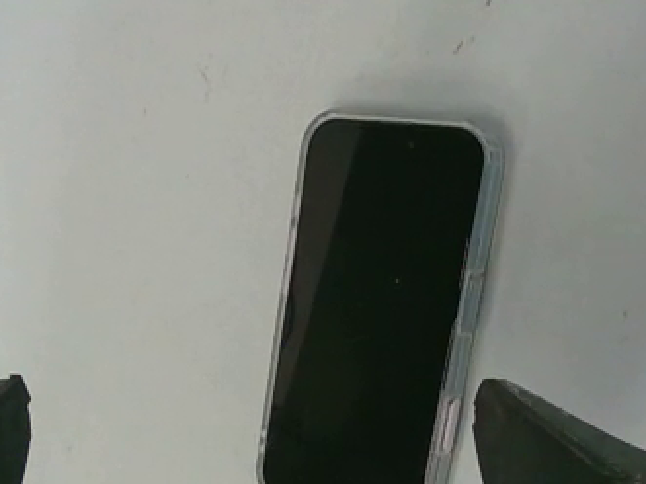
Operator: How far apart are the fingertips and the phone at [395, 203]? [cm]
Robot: I'd put it at 12.7 centimetres.
